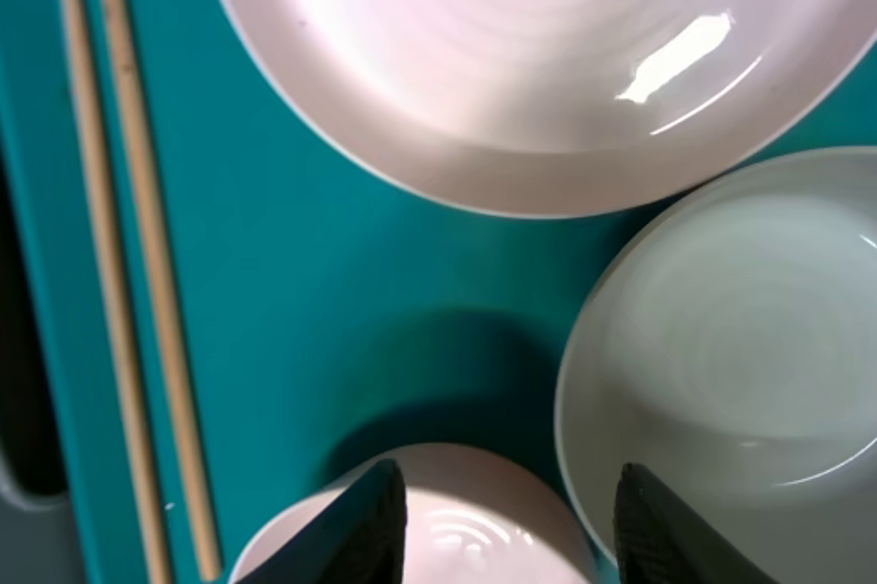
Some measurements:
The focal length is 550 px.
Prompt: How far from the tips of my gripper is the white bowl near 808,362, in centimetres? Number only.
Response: 11.4

